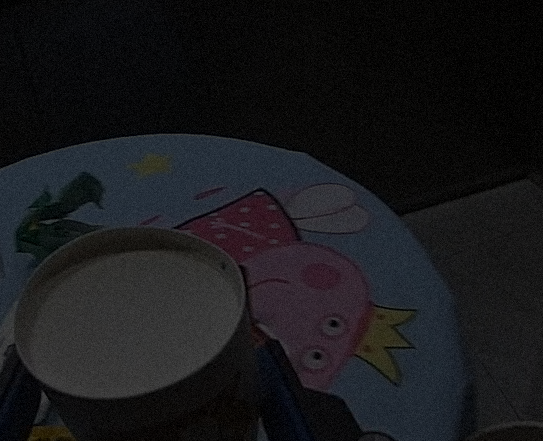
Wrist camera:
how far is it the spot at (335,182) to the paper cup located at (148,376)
roughly 37.0 centimetres
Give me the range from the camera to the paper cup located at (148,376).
roughly 8.7 centimetres
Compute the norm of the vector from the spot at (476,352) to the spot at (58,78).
roughly 99.7 centimetres
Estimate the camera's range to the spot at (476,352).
roughly 95.1 centimetres
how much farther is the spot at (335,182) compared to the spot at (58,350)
roughly 34.9 centimetres
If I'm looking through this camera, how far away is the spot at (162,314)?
roughly 10.1 centimetres
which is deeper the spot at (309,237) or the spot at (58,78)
the spot at (58,78)
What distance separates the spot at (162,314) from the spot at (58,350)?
roughly 2.4 centimetres
